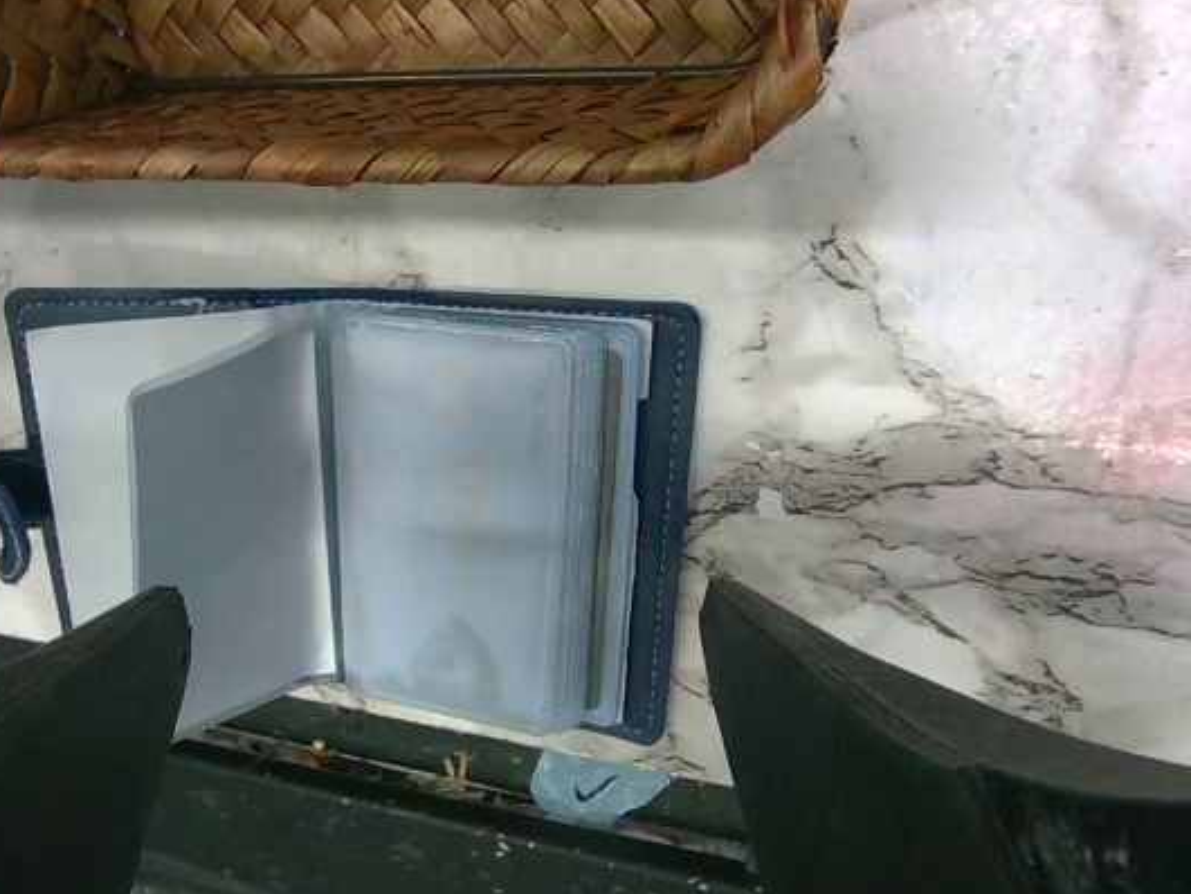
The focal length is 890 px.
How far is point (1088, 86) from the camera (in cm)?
14.6
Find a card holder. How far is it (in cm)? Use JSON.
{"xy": [234, 445], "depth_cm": 19.7}
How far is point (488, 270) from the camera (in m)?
0.191
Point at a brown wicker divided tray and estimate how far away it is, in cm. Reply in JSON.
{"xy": [270, 64], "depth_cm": 19.0}
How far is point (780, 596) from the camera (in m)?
0.192
